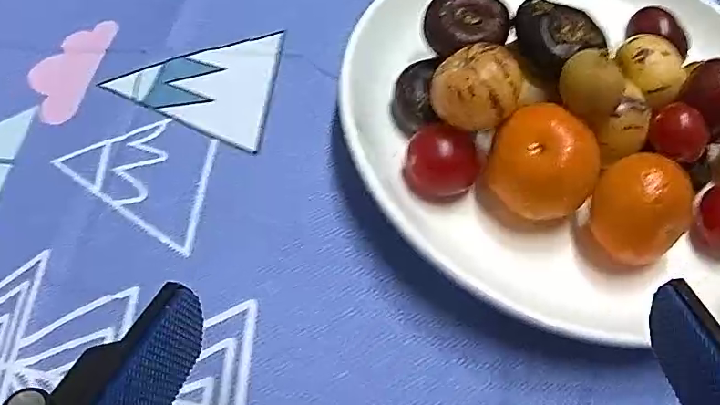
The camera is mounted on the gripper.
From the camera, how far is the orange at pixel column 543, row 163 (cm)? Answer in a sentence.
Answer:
From the viewpoint of this photo, the orange at pixel column 543, row 163 is 22.0 centimeters away.
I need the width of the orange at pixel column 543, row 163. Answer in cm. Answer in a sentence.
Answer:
The breadth of the orange at pixel column 543, row 163 is about 4.7 centimeters.
